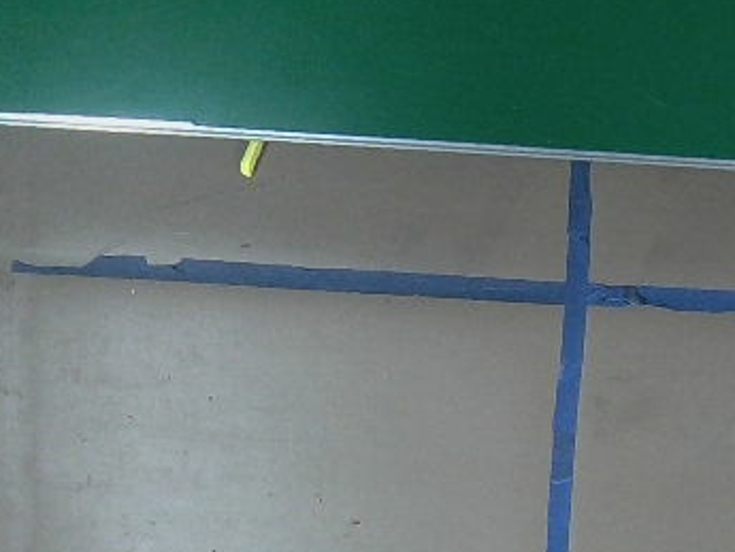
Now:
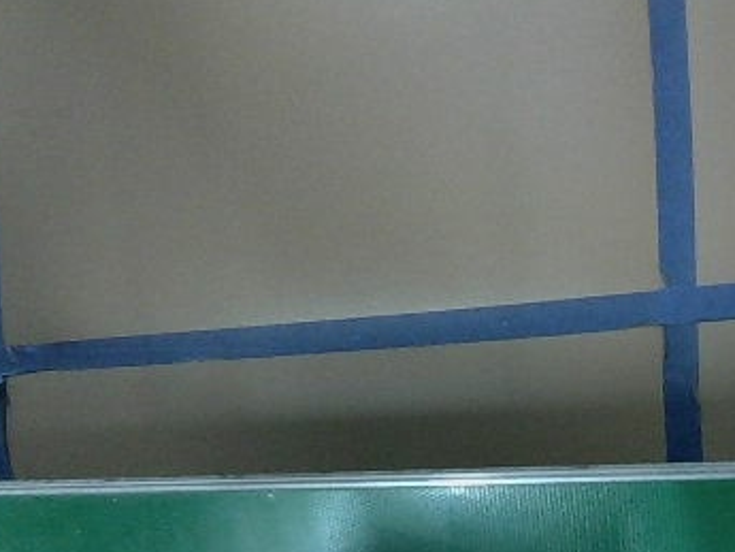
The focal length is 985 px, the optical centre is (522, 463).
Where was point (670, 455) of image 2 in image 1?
out of view
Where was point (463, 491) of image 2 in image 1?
out of view
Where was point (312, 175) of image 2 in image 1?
out of view
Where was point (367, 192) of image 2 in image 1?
out of view
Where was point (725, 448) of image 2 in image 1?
out of view
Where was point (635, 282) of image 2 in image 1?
out of view
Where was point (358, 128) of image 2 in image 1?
out of view
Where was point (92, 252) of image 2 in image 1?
out of view
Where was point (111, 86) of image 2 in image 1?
out of view
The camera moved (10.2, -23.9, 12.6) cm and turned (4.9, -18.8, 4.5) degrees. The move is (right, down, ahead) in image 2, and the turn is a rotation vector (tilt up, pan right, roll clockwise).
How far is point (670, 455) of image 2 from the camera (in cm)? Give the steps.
In image 1: out of view, so can't triangulate
Depth: about 28.2 cm
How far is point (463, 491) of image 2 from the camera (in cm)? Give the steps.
In image 1: out of view, so can't triangulate
Depth: about 22.7 cm
